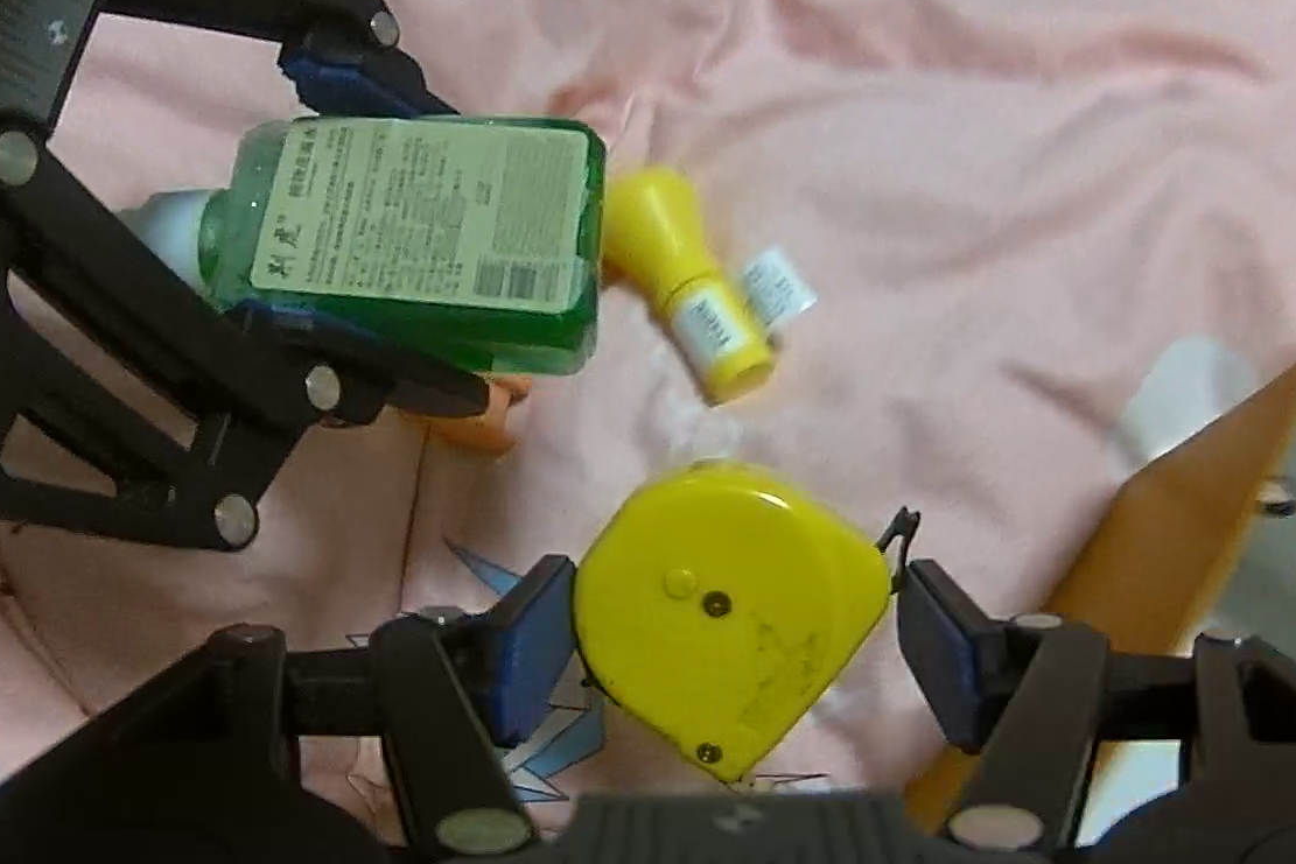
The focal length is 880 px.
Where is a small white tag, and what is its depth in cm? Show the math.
Position in the image: (780, 287)
Opposite edges: (753, 257), (795, 318)
Size in the image = √((795 - 753)² + (318 - 257)²) = 74 px
Physical size ≈ 2.4 cm
Distance = focal length × physical size / size in the image = 880 × 2.4 / 74 = 28.5 cm
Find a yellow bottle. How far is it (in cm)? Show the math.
Position in the image: (687, 275)
Opposite edges: (622, 174), (736, 398)
Size in the image = √((736 - 622)² + (398 - 174)²) = 251 px
Physical size ≈ 8.4 cm
Distance = focal length × physical size / size in the image = 880 × 8.4 / 251 = 29.5 cm
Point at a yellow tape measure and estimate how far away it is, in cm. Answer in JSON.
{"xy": [722, 613], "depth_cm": 13.0}
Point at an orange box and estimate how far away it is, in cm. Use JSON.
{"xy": [1165, 567], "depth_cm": 18.6}
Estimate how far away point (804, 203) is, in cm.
30.0
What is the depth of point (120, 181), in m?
0.206
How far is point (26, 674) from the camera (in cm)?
15.6
